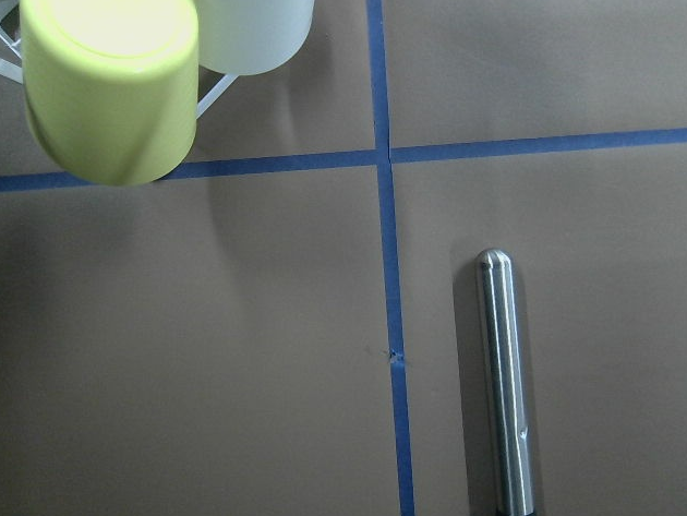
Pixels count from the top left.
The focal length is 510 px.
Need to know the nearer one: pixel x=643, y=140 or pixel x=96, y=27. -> Pixel x=96, y=27.
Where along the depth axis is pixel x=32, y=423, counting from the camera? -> 0.331 m.
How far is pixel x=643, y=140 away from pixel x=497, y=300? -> 0.145 m.
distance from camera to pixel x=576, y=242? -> 0.335 m.
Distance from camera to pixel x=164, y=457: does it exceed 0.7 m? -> Nope.
